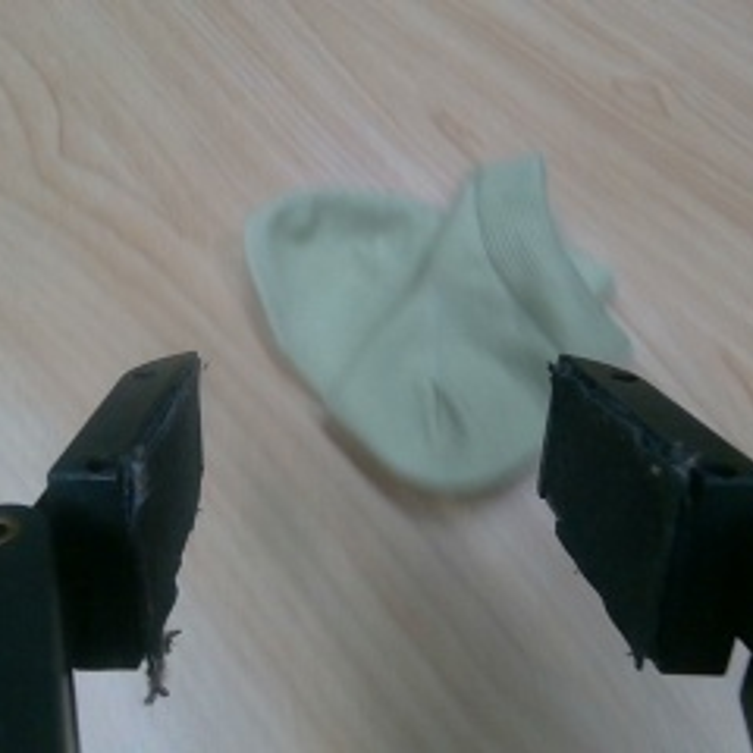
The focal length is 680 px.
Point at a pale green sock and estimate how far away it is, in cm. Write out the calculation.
Position in the image: (431, 305)
Opposite edges: (313, 388), (557, 239)
Span in pixels = √((557 − 313)² + (388 − 239)²) = 286 px
Actual span ≈ 7.6 cm
Distance from the camera = focal length × actual span / span in pixels = 680 × 7.6 / 286 = 18.1 cm
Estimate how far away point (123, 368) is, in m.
0.199
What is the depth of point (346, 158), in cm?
22.6
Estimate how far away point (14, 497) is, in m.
0.186
